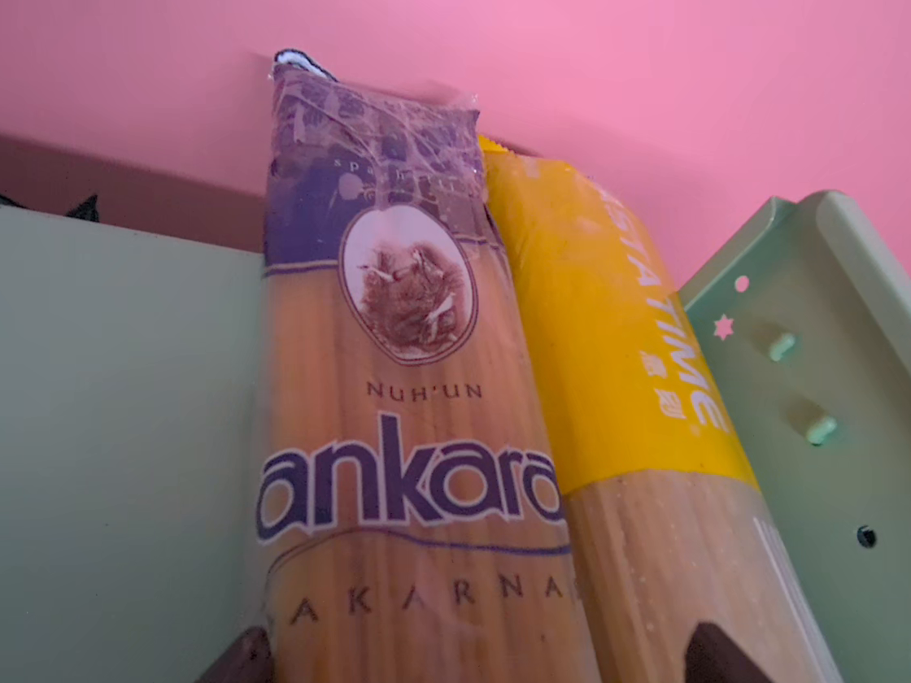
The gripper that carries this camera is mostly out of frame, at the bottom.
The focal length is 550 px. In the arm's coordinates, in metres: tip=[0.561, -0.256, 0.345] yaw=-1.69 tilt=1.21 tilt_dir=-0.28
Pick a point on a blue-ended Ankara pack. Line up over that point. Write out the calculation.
Blue-ended Ankara pack: pixel (413, 462)
Where the gripper would land: (454, 670)
Offset right in the image ≈ -0.010 m
Offset up in the image ≈ 0.037 m
Image right, in the arm's axes = (cos(yaw), sin(yaw)) = (cos(-1.69), sin(-1.69)) = (-0.119, -0.993)
Image up, in the arm's axes = (-sin(yaw), cos(yaw)) = (0.993, -0.119)
Move = offset right × image right + offset up × image up = -0.010 × (-0.119, -0.993) + 0.037 × (0.993, -0.119) = (0.038, 0.006) m
New position = tip + move = (0.561, -0.256) + (0.038, 0.006) = (0.599, -0.250) m
Distance to move = √(0.038² + 0.006²) = 0.038 m
Lined up to begin with (within 0.02 m)? 0.038 ≥ 0.02, so no
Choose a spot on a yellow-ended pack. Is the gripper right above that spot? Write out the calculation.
Yellow-ended pack: pixel (625, 376)
Where the gripper would land: (454, 670)
Offset right in the image ≈ 0.050 m
Offset up in the image ≈ 0.074 m
Image right, in the arm's axes = (cos(yaw), sin(yaw)) = (cos(-1.69), sin(-1.69)) = (-0.119, -0.993)
Image up, in the arm's axes = (-sin(yaw), cos(yaw)) = (0.993, -0.119)
Move = offset right × image right + offset up × image up = 0.050 × (-0.119, -0.993) + 0.074 × (0.993, -0.119) = (0.068, -0.058) m
New position = tip + move = (0.561, -0.256) + (0.068, -0.058) = (0.629, -0.314) m
Distance to move = √(0.068² + (-0.058)²) = 0.089 m
Lined up (within 0.02 m)? 0.089 ≥ 0.02, so no
